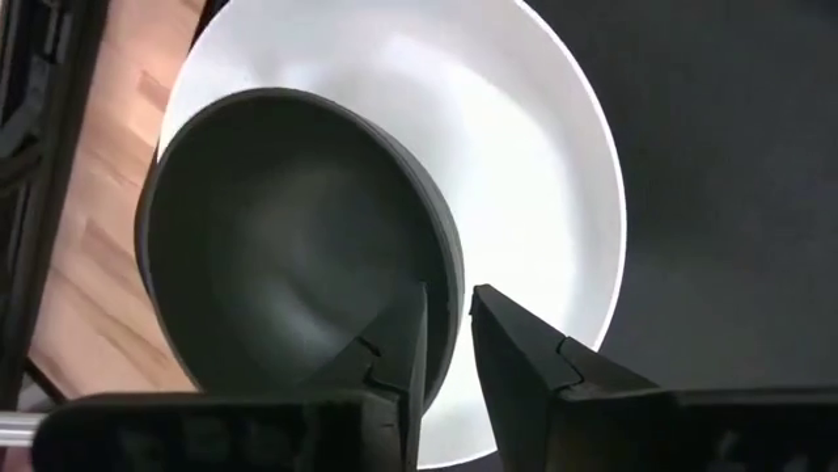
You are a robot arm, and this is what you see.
Query: Would you need to slide right to line up with the dark bowl located at [295, 236]? Reply YES or NO.
Result: NO
Query: Tell me whether the jaws would still fall short of the white plate located at [550, 171] once pushed 0.044 metres along their axis. Reply YES or NO.
Result: YES
Query: How far is the dark bowl located at [295, 236] beyond where the jaws currently end, along the gripper axis?
Result: 0.102 metres
Query: For alignment with the white plate located at [550, 171], how should the TCP move across and up or down in its own frame?
Result: Right 0.051 metres, up 0.014 metres
